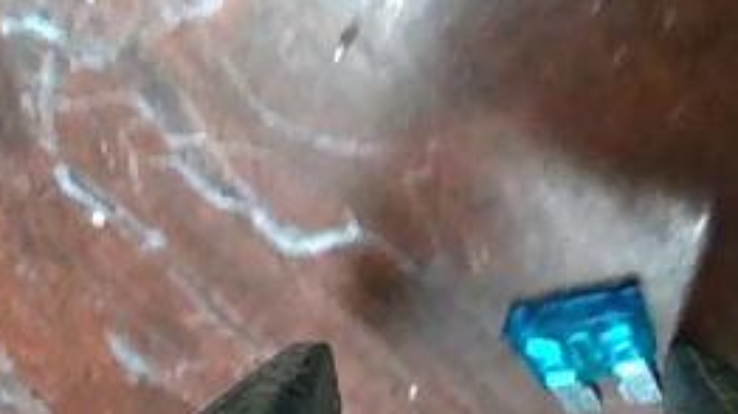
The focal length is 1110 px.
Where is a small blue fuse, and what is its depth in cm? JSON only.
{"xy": [581, 339], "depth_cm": 14.5}
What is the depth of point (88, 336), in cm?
17.3
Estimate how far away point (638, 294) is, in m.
0.144
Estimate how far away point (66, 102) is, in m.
0.148
